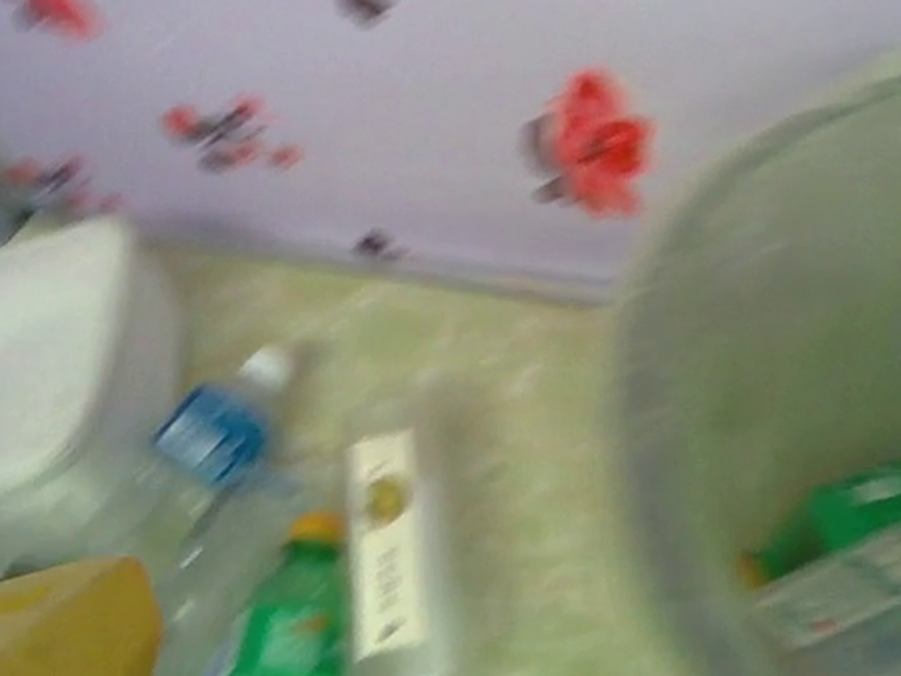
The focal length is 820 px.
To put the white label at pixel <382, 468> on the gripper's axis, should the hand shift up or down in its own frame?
down

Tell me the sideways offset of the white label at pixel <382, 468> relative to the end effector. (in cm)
9.3 centimeters left

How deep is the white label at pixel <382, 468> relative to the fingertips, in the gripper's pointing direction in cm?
30.1 centimeters

